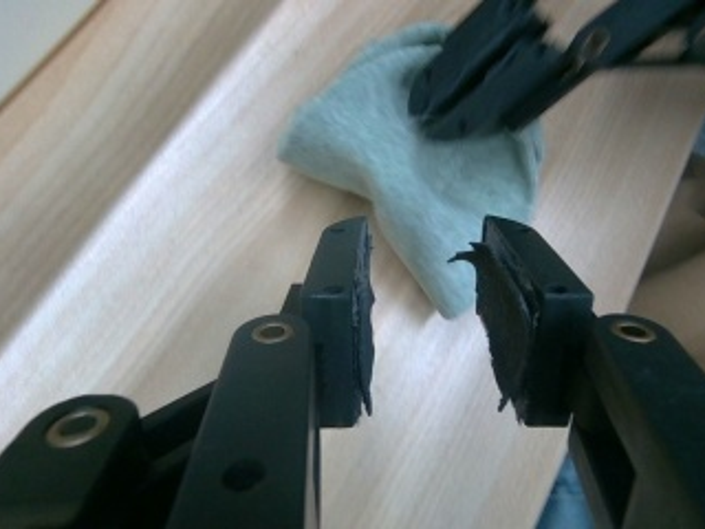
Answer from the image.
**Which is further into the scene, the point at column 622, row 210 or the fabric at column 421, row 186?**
The point at column 622, row 210.

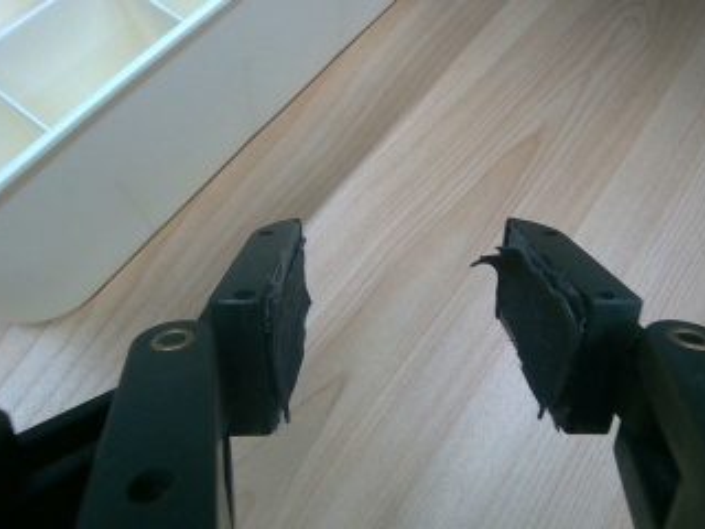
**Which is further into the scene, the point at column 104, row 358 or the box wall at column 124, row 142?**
The point at column 104, row 358.

